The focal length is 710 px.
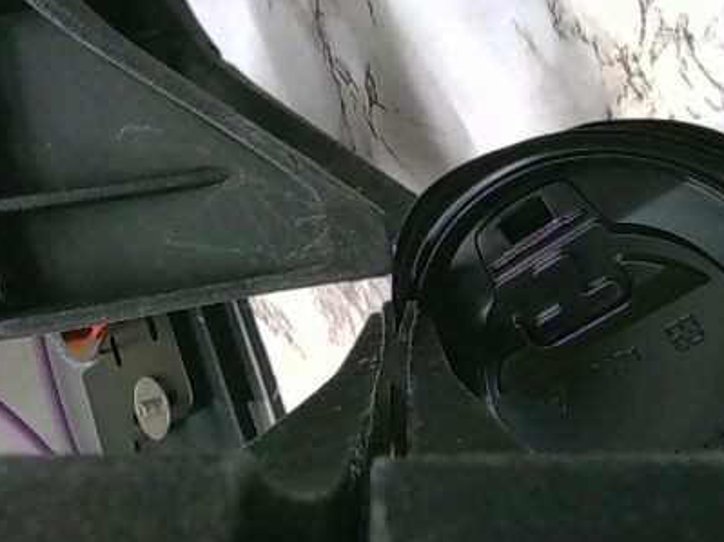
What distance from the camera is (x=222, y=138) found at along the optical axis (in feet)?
0.457

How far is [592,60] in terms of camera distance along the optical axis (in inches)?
7.08

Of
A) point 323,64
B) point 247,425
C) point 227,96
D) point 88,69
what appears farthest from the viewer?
point 247,425

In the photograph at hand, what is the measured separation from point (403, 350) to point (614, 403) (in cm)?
5.3

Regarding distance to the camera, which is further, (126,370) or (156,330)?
(126,370)

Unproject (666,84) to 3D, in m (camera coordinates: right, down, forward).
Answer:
(0.075, -0.046, 0.167)

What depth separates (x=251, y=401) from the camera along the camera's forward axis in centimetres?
32.4

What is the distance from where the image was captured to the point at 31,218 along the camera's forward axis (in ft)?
0.475

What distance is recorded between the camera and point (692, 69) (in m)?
0.162

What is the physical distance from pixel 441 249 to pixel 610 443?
5.4 centimetres

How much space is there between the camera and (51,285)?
14.7cm

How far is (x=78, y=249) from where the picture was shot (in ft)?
0.476

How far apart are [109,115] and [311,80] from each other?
0.417ft

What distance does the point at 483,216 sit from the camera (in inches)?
5.76

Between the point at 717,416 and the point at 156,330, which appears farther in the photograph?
the point at 156,330

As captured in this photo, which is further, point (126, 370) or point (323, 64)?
point (126, 370)

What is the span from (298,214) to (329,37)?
0.428 feet

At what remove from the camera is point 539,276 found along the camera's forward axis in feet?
0.476

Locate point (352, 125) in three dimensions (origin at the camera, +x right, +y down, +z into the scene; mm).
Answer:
(-3, -50, 245)

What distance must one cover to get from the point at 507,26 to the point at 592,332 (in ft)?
0.322

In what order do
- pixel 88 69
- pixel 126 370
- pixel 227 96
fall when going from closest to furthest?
pixel 88 69 → pixel 227 96 → pixel 126 370

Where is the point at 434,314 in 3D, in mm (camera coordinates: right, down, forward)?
(15, 9, 150)

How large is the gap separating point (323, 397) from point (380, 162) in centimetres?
14.9
